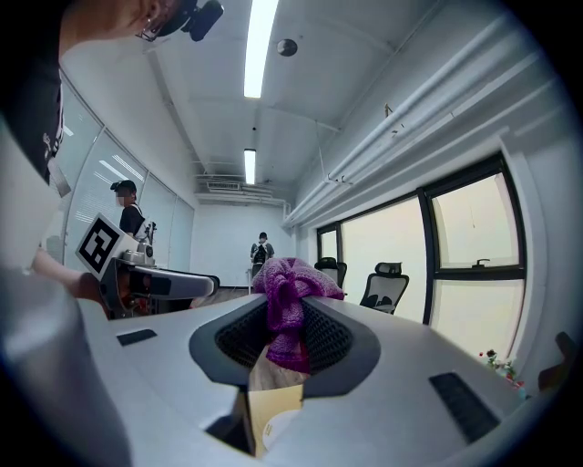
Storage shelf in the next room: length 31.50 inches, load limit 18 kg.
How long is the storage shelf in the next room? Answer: The storage shelf is 31.50 inches long.
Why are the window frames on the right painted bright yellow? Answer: They aren't yellow; the frames are black.
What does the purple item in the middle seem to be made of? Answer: It seems to be made of a soft knitted or woven fabric.
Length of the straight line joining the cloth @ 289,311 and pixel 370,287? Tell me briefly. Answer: ~5.8 ft
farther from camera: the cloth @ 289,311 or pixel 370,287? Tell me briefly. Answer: Farther: pixel 370,287
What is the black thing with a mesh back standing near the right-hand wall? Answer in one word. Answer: Chair
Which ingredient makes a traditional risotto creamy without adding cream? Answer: Starch from the short-grain rice
